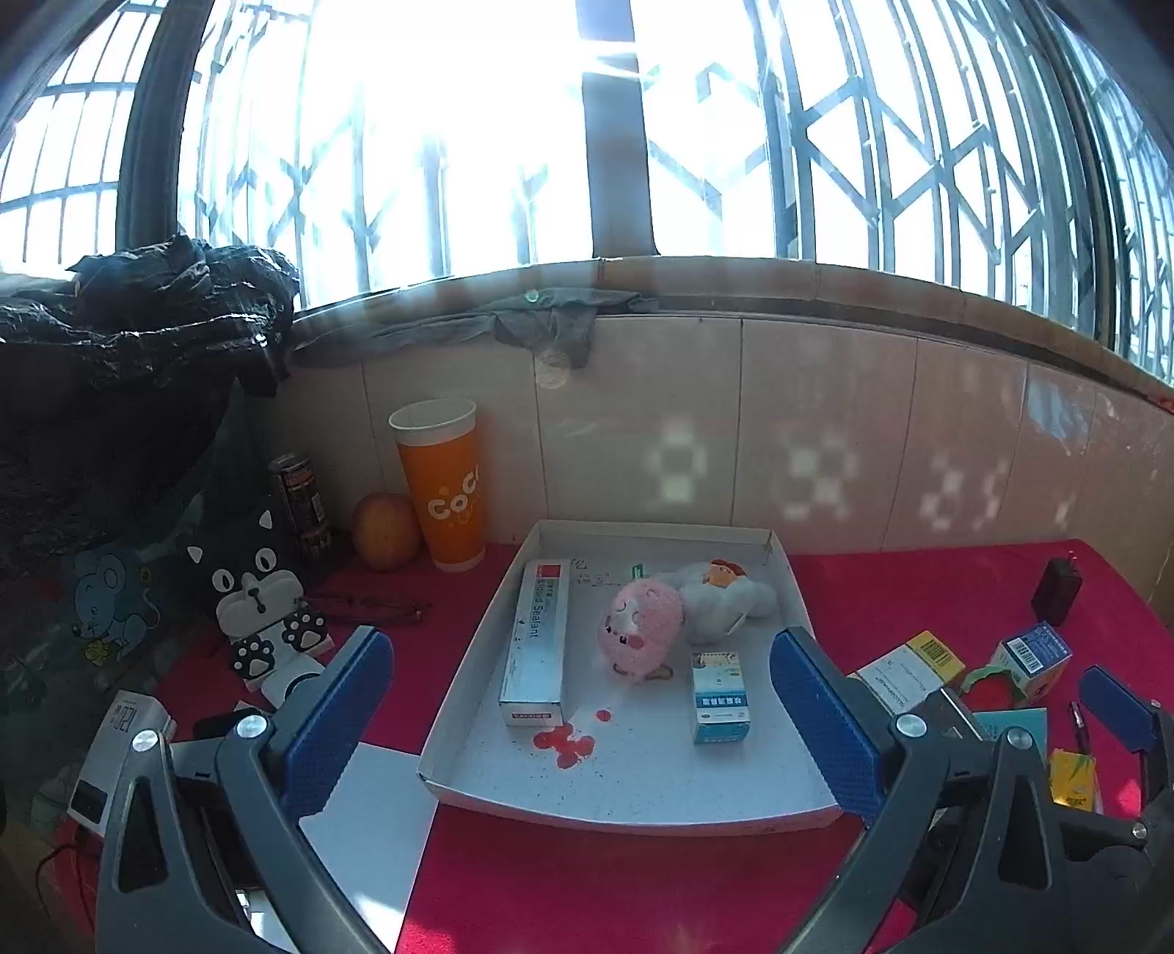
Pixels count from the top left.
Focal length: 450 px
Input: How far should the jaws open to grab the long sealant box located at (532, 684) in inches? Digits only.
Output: 1.6
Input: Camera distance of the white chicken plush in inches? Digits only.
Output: 13.0
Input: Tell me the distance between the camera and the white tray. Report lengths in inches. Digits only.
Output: 9.8
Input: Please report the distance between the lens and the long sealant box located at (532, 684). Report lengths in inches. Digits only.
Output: 11.6
